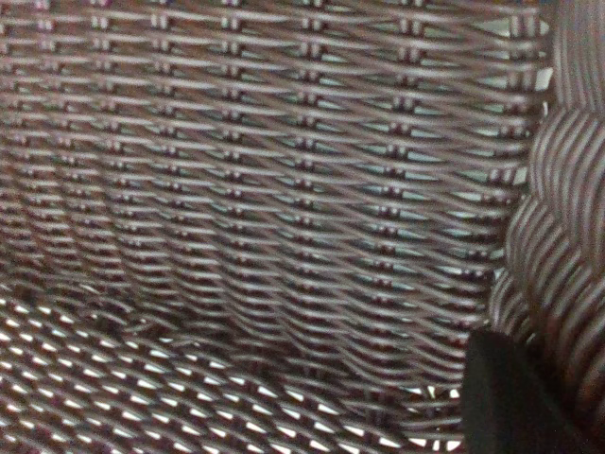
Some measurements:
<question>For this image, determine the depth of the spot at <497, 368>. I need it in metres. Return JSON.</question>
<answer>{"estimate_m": 0.107}</answer>
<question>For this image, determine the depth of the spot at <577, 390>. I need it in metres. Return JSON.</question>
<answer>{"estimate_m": 0.114}</answer>
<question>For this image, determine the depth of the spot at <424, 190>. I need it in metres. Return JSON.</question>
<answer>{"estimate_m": 0.157}</answer>
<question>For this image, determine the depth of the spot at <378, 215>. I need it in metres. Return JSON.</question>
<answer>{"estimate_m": 0.165}</answer>
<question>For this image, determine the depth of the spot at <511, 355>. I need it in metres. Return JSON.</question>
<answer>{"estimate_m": 0.112}</answer>
